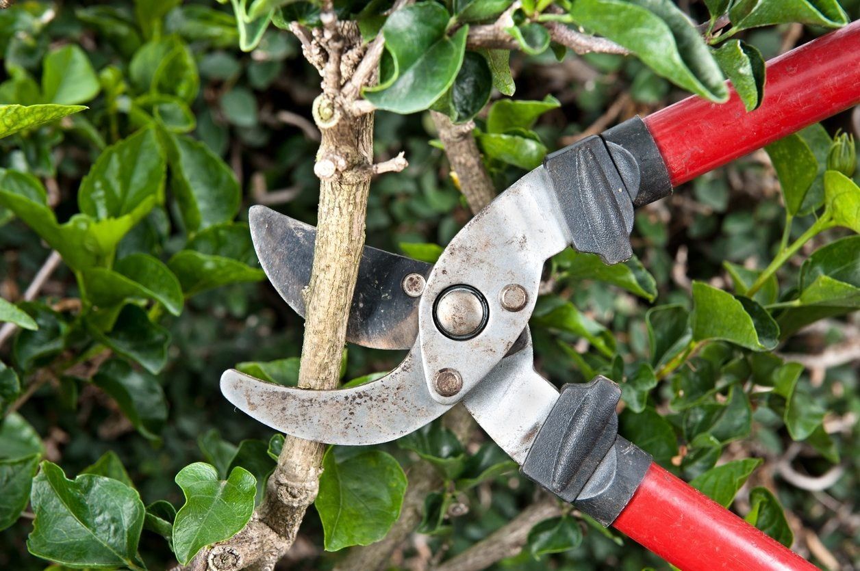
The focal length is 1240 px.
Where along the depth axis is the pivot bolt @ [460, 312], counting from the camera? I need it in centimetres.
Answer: 46.5 centimetres
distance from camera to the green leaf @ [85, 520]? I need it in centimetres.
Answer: 47.8 centimetres
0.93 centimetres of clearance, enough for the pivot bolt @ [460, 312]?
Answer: No
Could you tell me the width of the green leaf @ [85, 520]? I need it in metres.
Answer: 0.037 metres
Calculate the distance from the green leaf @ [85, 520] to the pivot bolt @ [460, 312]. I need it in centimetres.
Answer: 16.6 centimetres
